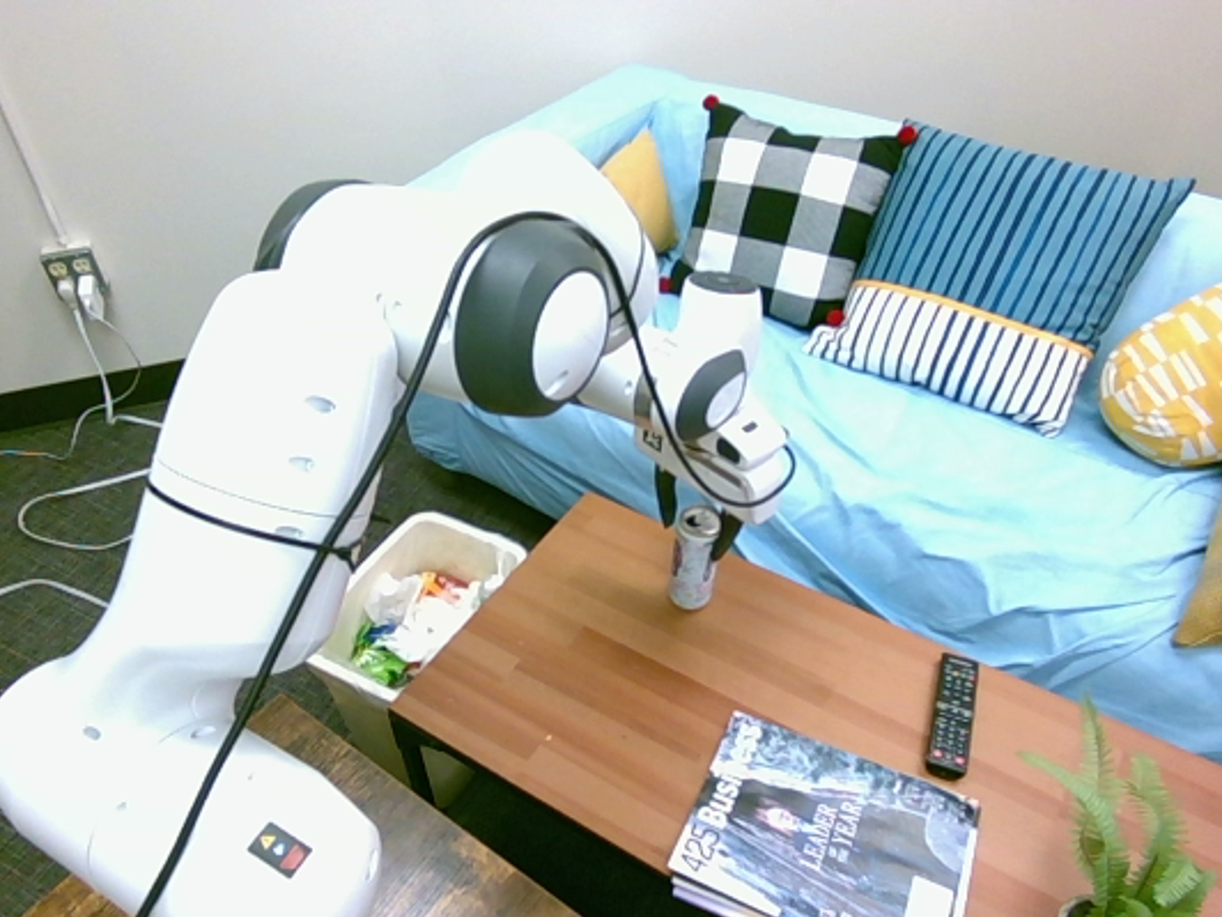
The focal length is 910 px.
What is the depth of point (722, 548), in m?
1.065
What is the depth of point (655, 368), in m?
0.841
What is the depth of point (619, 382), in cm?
86.0
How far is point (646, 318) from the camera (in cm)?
65.5
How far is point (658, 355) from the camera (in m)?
0.844
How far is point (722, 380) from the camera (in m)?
0.837
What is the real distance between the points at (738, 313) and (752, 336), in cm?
3.8
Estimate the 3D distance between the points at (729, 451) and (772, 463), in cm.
5.2
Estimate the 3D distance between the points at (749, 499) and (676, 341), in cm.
20.8
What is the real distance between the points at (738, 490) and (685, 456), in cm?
8.2
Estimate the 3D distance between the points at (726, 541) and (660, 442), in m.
0.138
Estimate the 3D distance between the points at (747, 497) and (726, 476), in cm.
3.4
